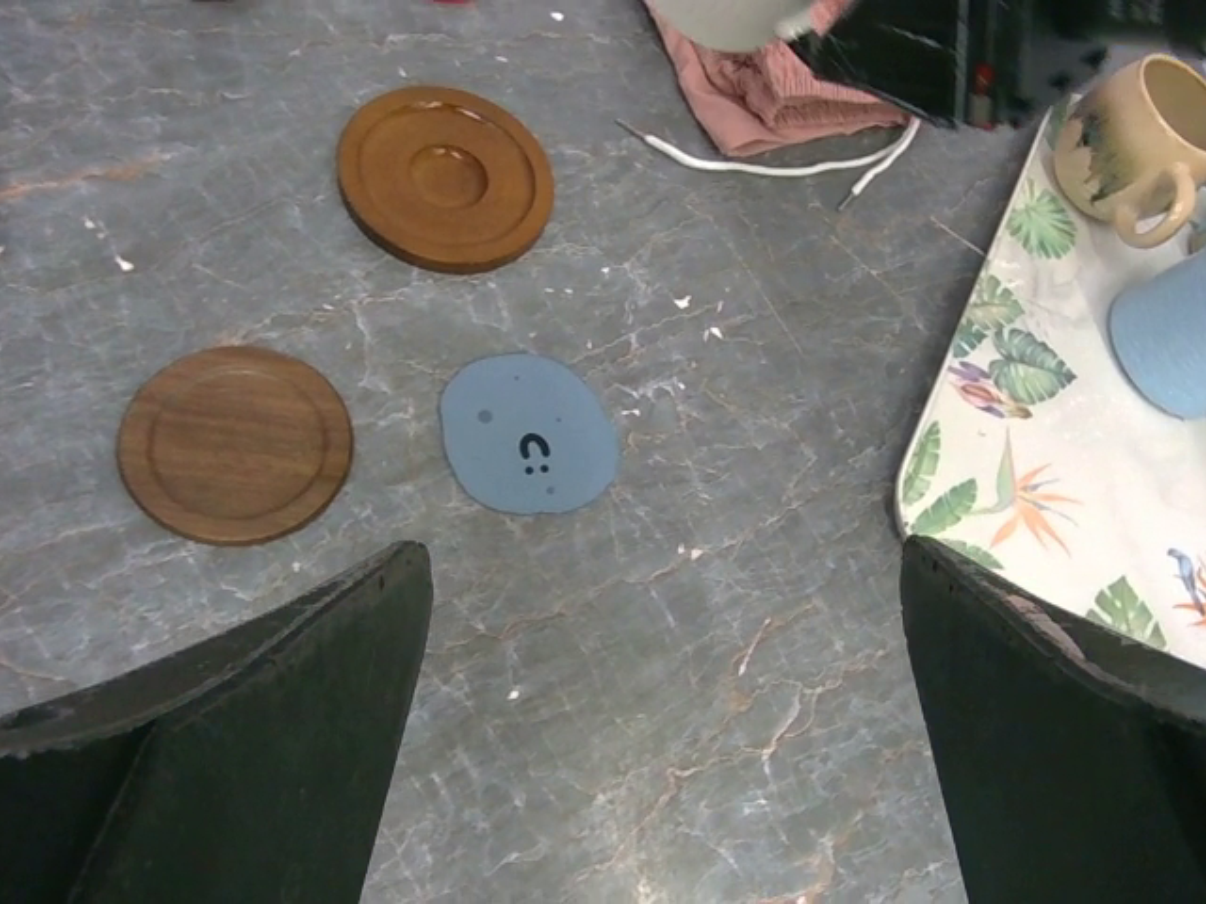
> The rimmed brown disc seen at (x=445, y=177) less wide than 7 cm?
nope
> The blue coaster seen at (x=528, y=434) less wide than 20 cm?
yep
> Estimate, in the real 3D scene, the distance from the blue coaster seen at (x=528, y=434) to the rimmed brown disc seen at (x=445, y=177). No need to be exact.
Straight-line distance, the blue coaster seen at (x=528, y=434) to the rimmed brown disc seen at (x=445, y=177): 15 cm.
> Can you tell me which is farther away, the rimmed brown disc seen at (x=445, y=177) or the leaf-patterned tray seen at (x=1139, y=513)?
When the rimmed brown disc seen at (x=445, y=177) and the leaf-patterned tray seen at (x=1139, y=513) are compared by camera distance, the farther is the leaf-patterned tray.
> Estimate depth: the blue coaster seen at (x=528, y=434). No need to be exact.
The camera is separated from the blue coaster seen at (x=528, y=434) by 39 cm.
